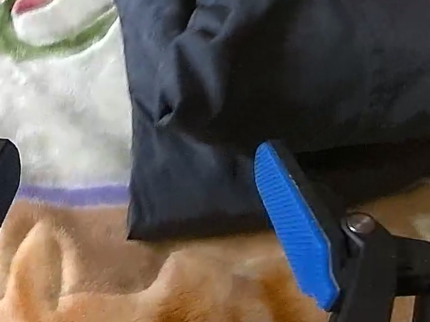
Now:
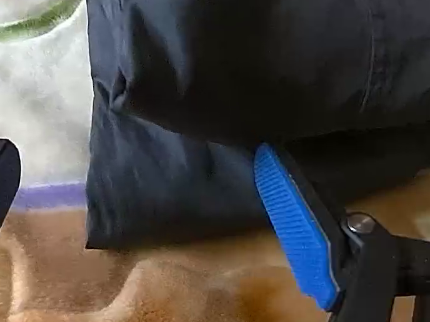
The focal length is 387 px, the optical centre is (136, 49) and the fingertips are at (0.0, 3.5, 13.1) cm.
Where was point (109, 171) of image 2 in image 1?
[148, 174]
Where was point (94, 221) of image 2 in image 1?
[135, 215]
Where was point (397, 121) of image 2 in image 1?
[394, 138]
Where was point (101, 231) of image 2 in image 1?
[142, 224]
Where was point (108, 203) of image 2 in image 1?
[148, 201]
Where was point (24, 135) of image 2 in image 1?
[64, 143]
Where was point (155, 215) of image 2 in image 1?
[188, 212]
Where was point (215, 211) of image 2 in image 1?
[239, 208]
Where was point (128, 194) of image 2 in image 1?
[165, 194]
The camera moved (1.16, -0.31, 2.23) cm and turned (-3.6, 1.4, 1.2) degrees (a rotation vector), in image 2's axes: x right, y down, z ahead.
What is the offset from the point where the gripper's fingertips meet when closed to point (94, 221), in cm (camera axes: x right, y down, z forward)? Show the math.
In image 1: (135, 215)
Lens distortion: too large to triangulate
Estimated depth ≈ 11.9 cm
Right of the camera ≈ -1.4 cm
Down from the camera ≈ 5.7 cm
From the fingertips = (right, down, depth) - fingertips = (-1.4, 5.7, 11.9) - (0.0, 3.5, 13.1) = (-1.4, 2.2, -1.2) cm
Between the fingers? no
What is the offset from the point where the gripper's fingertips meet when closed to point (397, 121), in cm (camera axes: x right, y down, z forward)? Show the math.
In image 1: (394, 138)
Lens distortion: too large to triangulate
Estimated depth ≈ 11.5 cm
Right of the camera ≈ 9.4 cm
Down from the camera ≈ 2.6 cm
From the fingertips = (right, down, depth) - fingertips = (9.4, 2.6, 11.5) - (0.0, 3.5, 13.1) = (9.4, -0.9, -1.6) cm
Between the fingers? no
